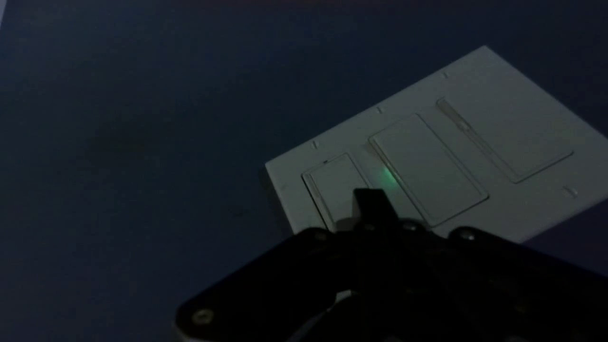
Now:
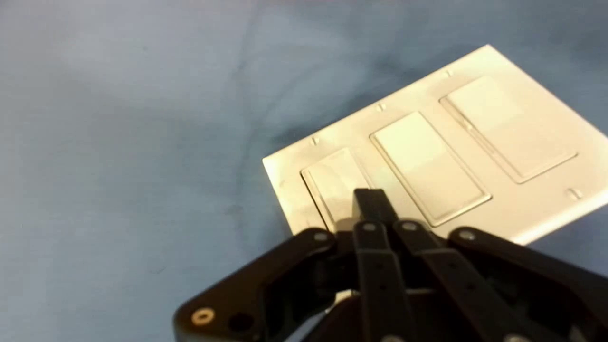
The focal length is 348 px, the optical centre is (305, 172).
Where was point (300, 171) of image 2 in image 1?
[301, 174]
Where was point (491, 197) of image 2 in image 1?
[488, 197]
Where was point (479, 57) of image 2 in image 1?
[475, 58]
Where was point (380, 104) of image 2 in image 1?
[378, 107]
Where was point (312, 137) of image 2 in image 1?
[313, 141]
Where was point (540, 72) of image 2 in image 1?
[537, 71]
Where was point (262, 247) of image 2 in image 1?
[266, 249]
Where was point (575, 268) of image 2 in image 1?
on the gripper
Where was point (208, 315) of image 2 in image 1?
on the gripper
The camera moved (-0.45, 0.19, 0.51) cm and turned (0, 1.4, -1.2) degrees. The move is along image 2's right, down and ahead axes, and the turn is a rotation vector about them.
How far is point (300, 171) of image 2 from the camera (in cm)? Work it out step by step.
Match in image 1: (301, 174)
Lens distortion: small
Without the rotation = (301, 174) rotated by (0, -1.4, 1.2) degrees = (292, 174)
Shift in x = 292 - 300 = -8 px, too small to triangulate
Estimated depth ≈ 20.9 cm
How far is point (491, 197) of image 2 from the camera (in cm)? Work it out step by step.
Match in image 1: (488, 197)
Lens distortion: small
Without the rotation = (488, 197) rotated by (0, -1.4, 1.2) degrees = (477, 200)
Shift in x = 477 - 491 = -14 px
Pixels from centre = 477 - 305 = 172 px
Depth = (focal length · move right - pixels from centre · move ahead) / shift = (348 · (-0.45) - 172 · 0.51) / (-14) = (-156.6 - 87.72) / (-14) = -244.32 / (-14) = 17.5 cm
